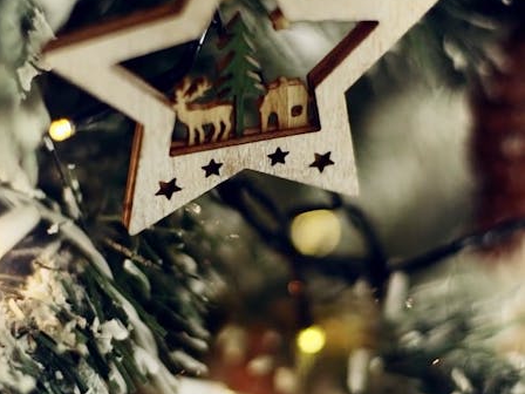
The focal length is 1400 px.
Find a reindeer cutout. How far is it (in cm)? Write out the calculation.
Pixel: (202, 113)
Edge pixels: (181, 83), (222, 140)
Span in the image = sqrt((222 - 181)^2 + (140 - 83)^2) = 70 px
Real span: about 1.6 cm
Depth = focal length * real span / span in the image = 1400 * 1.6 / 70 = 32.0 cm
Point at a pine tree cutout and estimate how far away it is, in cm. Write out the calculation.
Pixel: (239, 70)
Edge pixels: (236, 13), (243, 134)
Span in the image = sqrt((243 - 236)^2 + (134 - 13)^2) = 121 px
Real span: about 2.8 cm
Depth = focal length * real span / span in the image = 1400 * 2.8 / 121 = 32.4 cm
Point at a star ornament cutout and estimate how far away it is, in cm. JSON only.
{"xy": [188, 21], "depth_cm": 31.5}
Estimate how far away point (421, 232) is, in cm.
36.5
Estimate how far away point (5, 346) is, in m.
0.359
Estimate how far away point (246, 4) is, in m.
0.333
